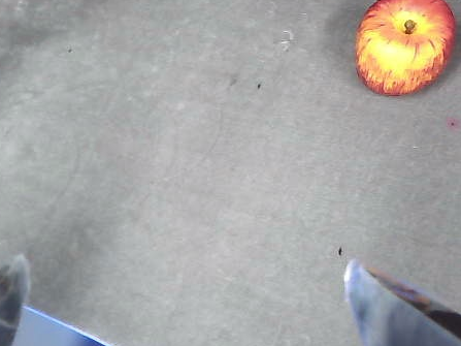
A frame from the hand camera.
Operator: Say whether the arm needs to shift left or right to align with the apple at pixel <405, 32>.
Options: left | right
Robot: right
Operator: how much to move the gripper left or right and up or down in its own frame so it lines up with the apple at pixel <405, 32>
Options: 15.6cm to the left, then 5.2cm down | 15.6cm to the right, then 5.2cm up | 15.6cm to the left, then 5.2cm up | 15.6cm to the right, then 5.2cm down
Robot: 15.6cm to the right, then 5.2cm up
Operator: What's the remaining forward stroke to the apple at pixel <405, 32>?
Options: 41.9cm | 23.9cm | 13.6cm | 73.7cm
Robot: 23.9cm
